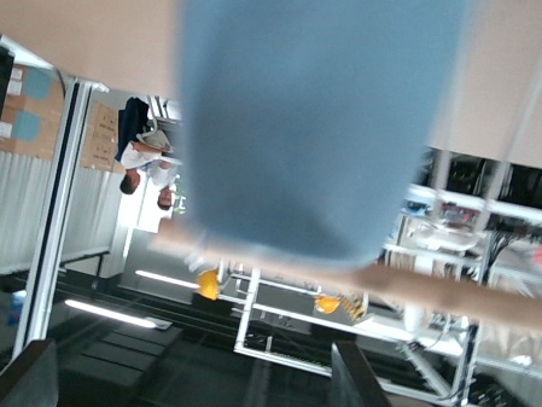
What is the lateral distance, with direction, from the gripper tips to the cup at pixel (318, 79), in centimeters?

Roughly 3.7cm right.

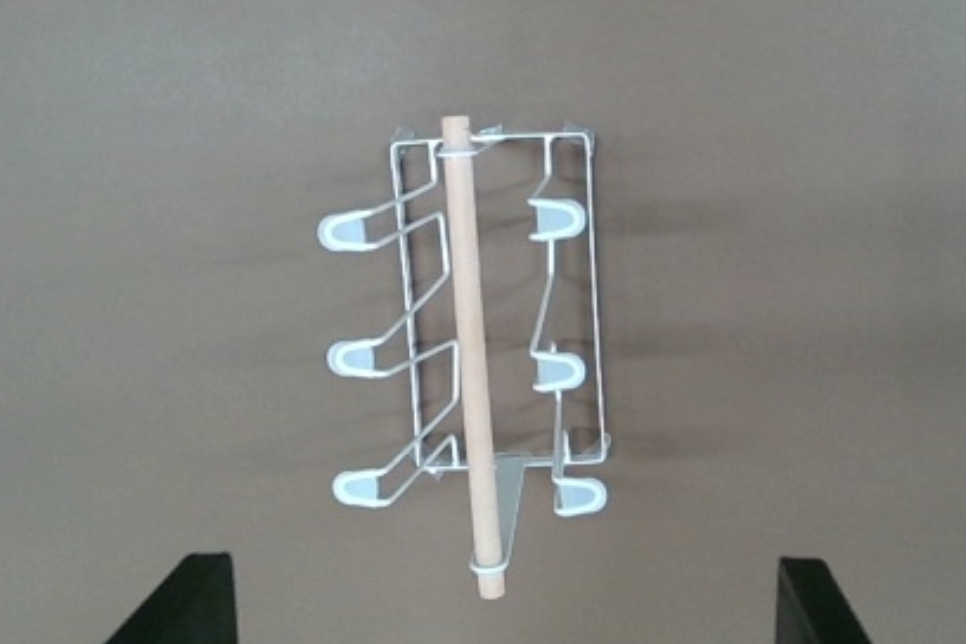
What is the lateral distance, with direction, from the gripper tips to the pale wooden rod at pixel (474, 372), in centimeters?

Roughly 3.5cm left.

